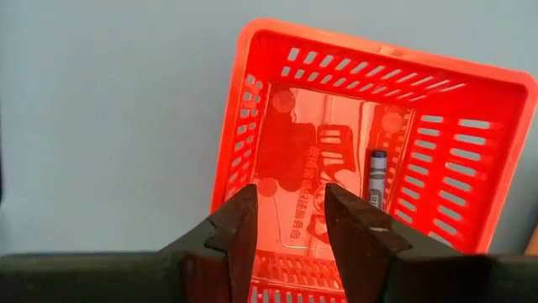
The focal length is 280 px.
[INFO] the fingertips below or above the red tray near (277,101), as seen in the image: below
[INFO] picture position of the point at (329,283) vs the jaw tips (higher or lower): lower
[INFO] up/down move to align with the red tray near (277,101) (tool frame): up 2.9 centimetres
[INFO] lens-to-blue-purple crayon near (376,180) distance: 15.6 centimetres
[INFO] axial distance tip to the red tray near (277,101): 5.6 centimetres
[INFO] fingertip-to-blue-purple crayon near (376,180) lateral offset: right 5.0 centimetres
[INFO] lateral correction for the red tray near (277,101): left 0.6 centimetres
